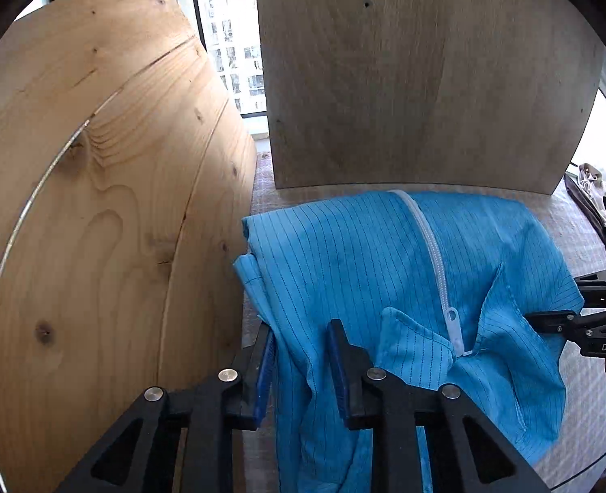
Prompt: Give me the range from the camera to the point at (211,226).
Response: 20.3 centimetres

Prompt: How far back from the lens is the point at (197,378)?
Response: 14.2 centimetres

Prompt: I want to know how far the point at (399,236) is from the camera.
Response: 16.9 centimetres

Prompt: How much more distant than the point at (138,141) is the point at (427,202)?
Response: 7.2 centimetres

